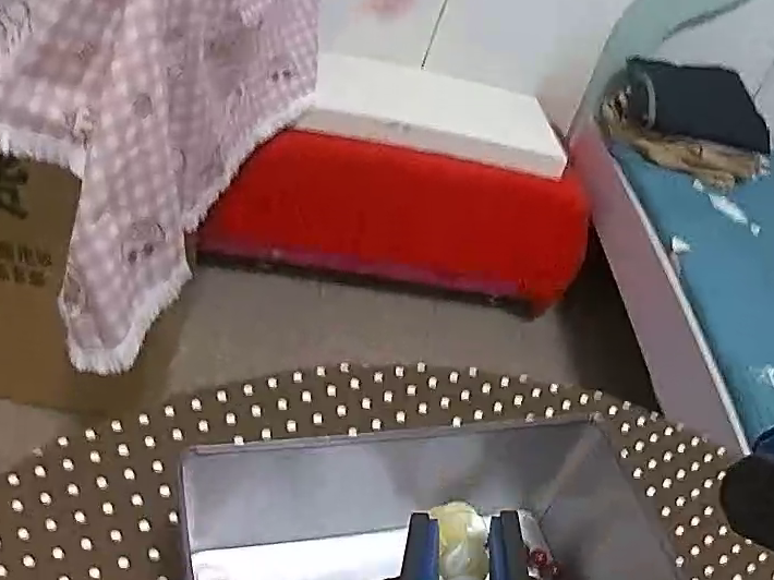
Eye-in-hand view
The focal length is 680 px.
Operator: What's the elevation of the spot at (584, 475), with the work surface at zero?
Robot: 51 millimetres
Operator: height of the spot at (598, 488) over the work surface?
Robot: 54 millimetres
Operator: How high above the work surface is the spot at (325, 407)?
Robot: 0 millimetres
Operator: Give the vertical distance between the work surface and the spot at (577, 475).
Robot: 47 millimetres
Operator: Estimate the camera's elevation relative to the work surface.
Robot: 229 millimetres
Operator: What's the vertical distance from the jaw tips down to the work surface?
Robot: 116 millimetres
